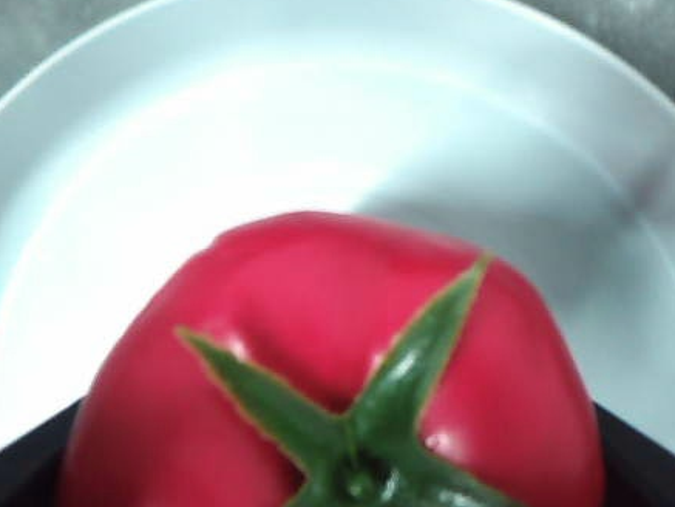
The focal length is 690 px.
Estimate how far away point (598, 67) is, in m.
0.130
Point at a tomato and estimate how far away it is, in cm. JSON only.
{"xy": [342, 415], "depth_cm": 7.4}
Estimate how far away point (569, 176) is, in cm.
14.0
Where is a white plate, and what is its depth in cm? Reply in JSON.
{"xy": [422, 101], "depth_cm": 14.6}
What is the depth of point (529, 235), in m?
0.142
